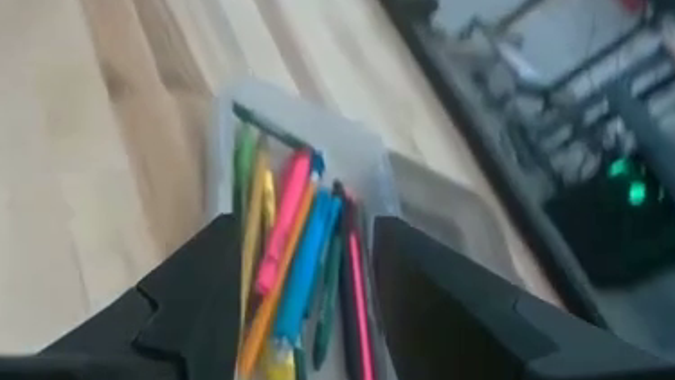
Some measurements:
Picture the gripper moving 0.2 m forward the way it points: would its fingertips end up short of the pen at 261,321? Return a boolean.
Answer:
false
Would the fingertips overshoot the level of the pink marker at 301,161 were the gripper moved 0.5 m forward along its axis? Return a boolean.
Answer:
true
Looking at the frame, which way is the pen at 261,321 from the pink marker at 301,161, up or down?
Answer:
down
